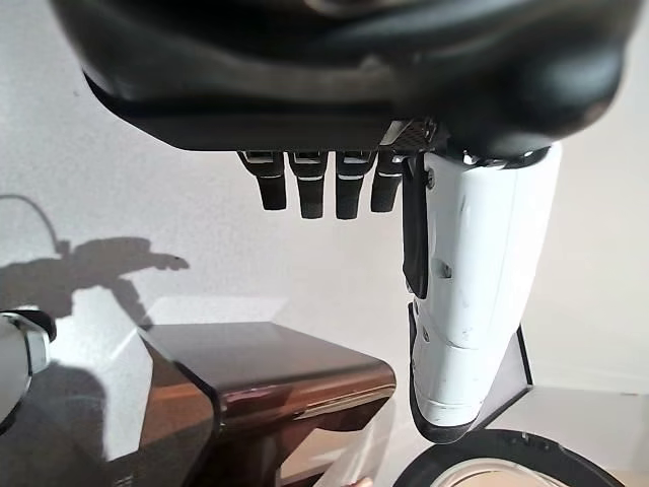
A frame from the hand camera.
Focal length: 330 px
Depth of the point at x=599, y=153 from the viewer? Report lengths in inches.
46.3 inches.
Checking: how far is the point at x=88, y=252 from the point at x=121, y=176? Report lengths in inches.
5.8 inches.
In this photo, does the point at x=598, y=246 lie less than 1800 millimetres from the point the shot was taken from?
Yes.
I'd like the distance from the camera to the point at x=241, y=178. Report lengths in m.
0.758 metres.
